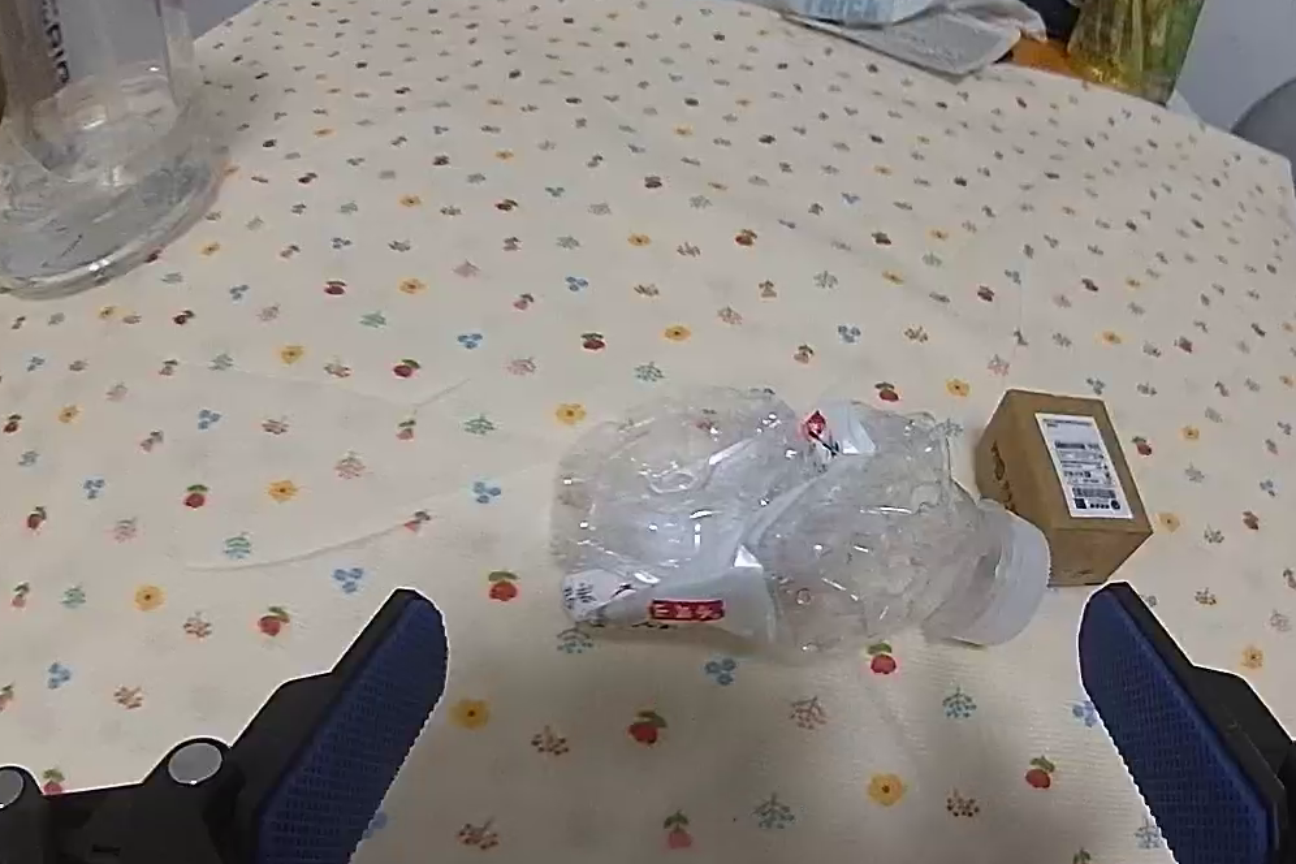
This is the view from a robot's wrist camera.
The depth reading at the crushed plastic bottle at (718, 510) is 15.4 cm.
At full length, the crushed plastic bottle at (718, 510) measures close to 11.4 cm.
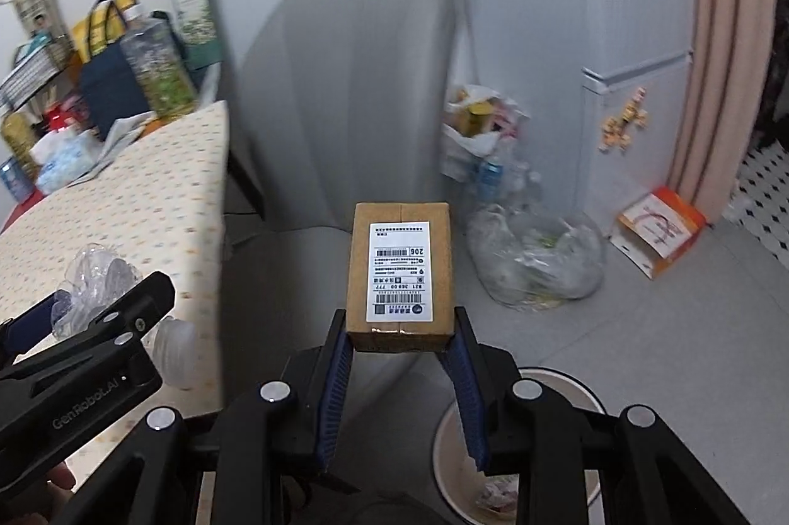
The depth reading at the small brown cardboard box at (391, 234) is 12.4 cm.
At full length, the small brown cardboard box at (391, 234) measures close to 4.8 cm.
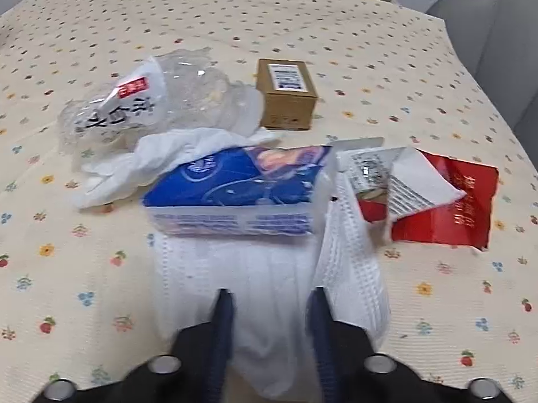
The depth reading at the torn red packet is 15.9 cm.
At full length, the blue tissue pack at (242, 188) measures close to 7.4 cm.
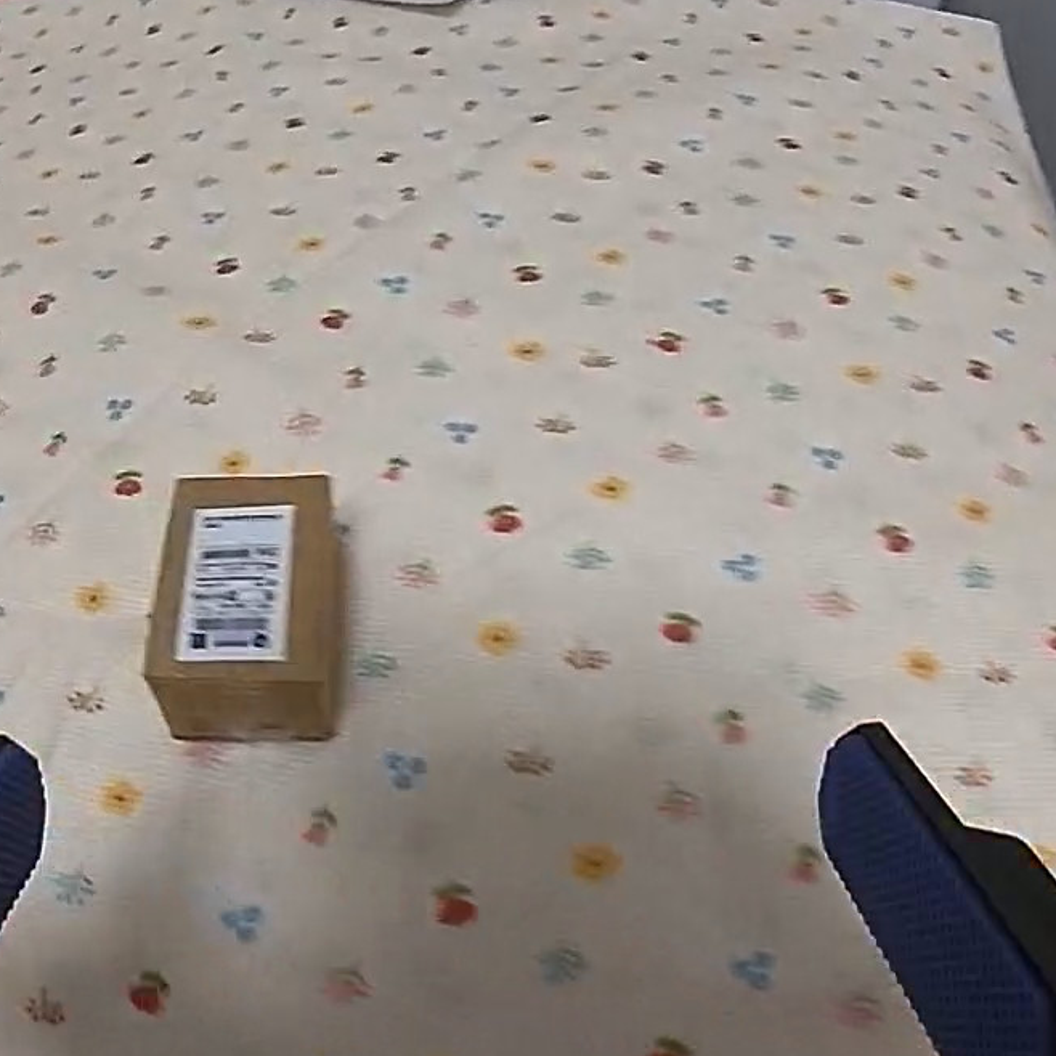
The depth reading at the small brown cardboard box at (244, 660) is 16.3 cm.
